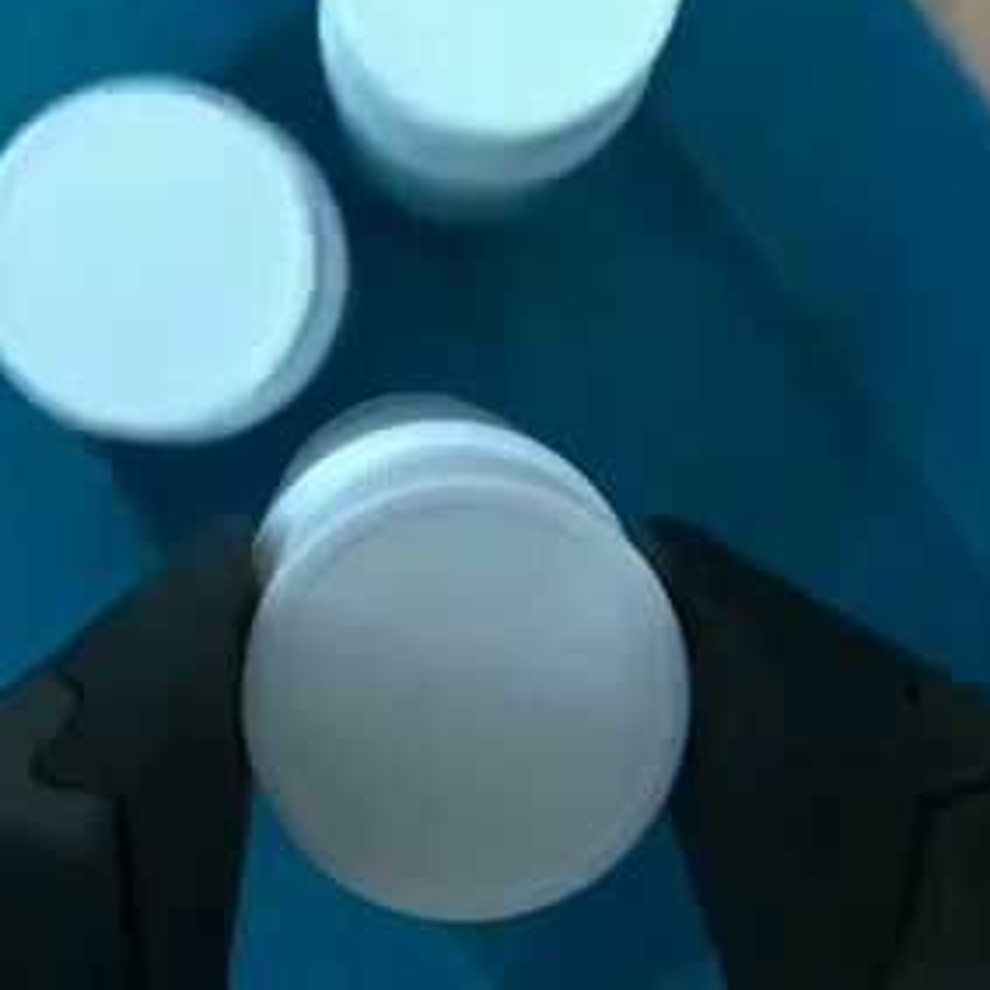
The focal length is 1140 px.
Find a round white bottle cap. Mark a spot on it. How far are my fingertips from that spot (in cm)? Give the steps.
Where the fingertips would meet: pixel (450, 569), depth ~ 11.0 cm
Round white bottle cap: pixel (162, 267), depth ~ 11.3 cm
Forward = object depth - fingertip depth = 11.3 - 11.0 = 0.3 cm
Right of the fingertips ~ -2.8 cm
Down from the fingertips ~ -2.9 cm
Total distance = sqrt(forward**2 + right**2 + down**2) = sqrt(0.3**2 + (-2.8)**2 + (-2.9)**2) = 4.0 cm
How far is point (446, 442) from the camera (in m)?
0.099
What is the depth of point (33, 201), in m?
0.113
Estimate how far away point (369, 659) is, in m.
0.087
